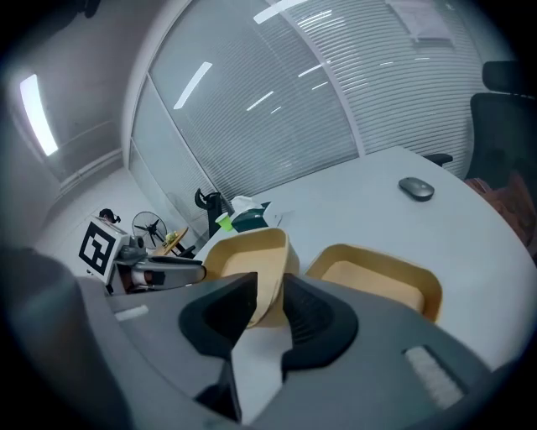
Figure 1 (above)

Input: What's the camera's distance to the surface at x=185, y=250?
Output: 1.129 m
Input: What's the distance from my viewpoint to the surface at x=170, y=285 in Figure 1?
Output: 0.129 m
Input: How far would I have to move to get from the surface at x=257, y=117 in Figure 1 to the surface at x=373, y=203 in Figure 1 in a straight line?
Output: 0.701 m
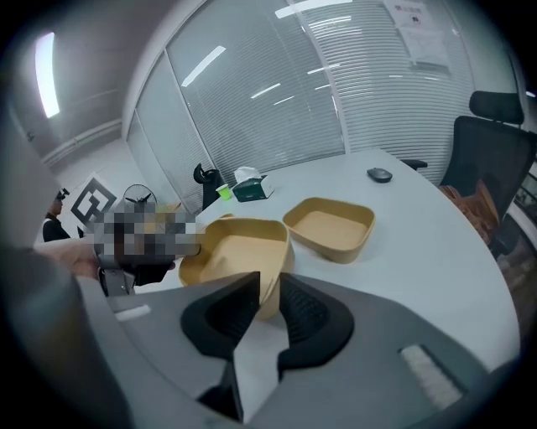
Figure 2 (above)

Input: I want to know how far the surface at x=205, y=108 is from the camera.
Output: 0.782 m
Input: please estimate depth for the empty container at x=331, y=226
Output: 0.253 m
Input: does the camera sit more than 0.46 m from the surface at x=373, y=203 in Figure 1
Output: Nope
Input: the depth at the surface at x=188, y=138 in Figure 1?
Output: 0.849 m
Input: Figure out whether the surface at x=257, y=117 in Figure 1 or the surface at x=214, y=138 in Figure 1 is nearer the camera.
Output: The surface at x=257, y=117 in Figure 1
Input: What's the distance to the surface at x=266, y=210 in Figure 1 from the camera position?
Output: 0.384 m
